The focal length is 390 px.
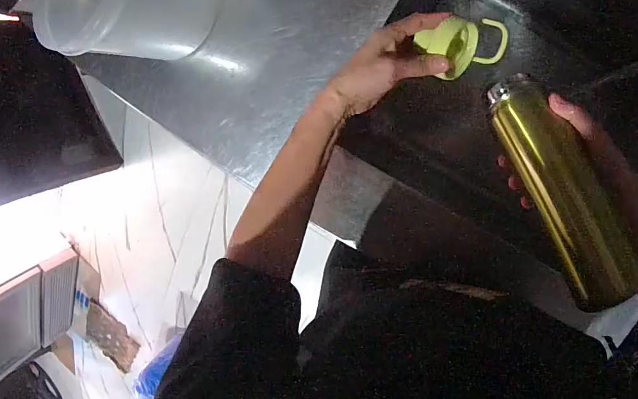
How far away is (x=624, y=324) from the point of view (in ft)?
1.432

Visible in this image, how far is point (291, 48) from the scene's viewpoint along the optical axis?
49.1 cm

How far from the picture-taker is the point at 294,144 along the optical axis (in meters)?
0.369

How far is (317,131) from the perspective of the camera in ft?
1.200

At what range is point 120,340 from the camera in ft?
7.166

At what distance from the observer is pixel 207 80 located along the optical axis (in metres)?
0.536

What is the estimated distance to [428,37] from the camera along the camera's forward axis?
1.168ft

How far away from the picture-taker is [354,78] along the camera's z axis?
353 mm

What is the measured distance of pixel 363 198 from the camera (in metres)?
0.523

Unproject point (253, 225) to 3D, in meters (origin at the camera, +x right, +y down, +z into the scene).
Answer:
(-0.062, 0.024, 0.368)
